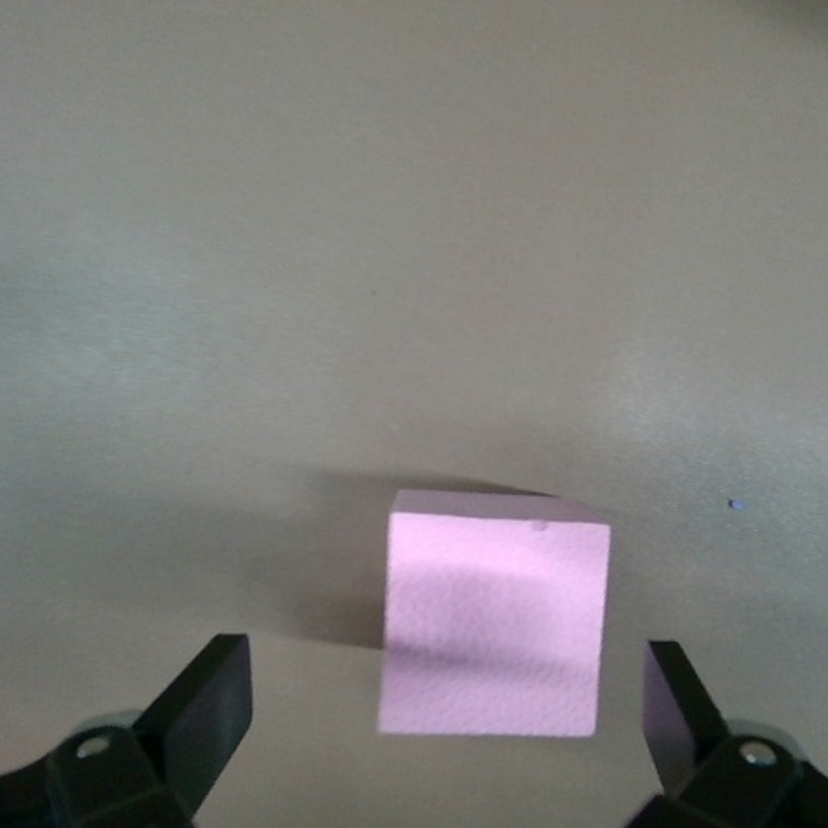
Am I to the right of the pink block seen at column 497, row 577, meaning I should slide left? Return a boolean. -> false
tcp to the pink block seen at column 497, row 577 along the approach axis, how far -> about 1.3 cm
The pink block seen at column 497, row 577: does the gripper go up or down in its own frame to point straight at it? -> up
